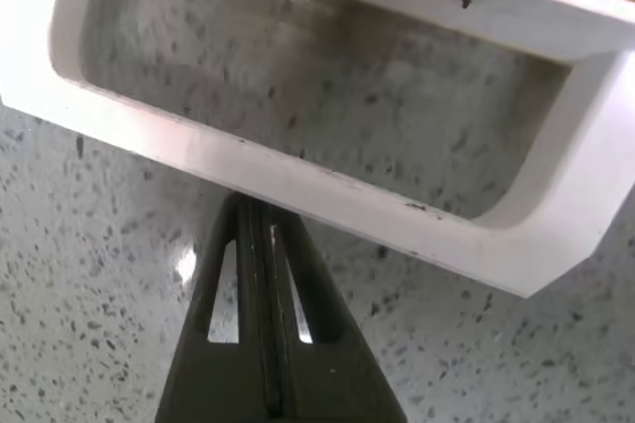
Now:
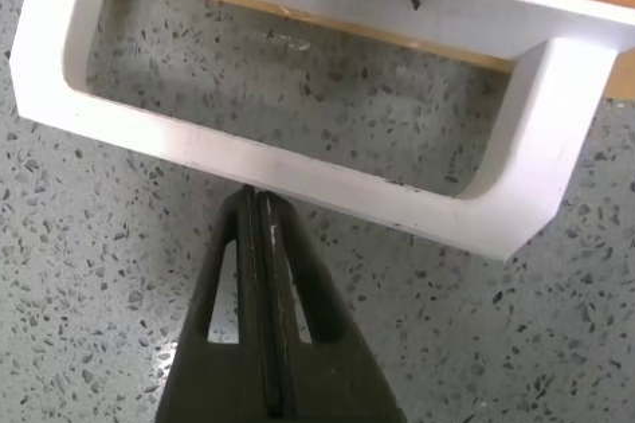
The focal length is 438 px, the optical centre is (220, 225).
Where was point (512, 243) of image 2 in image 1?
moved
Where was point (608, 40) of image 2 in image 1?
out of view
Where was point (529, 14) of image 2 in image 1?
moved
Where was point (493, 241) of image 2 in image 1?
moved
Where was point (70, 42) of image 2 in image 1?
moved
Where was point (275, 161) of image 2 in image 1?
moved
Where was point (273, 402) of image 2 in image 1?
on the gripper
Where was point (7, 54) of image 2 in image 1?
out of view
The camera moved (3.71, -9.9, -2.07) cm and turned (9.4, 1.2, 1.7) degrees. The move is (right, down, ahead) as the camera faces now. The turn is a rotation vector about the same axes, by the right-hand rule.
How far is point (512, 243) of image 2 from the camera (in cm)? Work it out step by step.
In image 1: it moved, so can't triangulate
Estimated depth ≈ 10.3 cm
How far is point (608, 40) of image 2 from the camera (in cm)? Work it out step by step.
In image 1: out of view, so can't triangulate
Estimated depth ≈ 9.4 cm
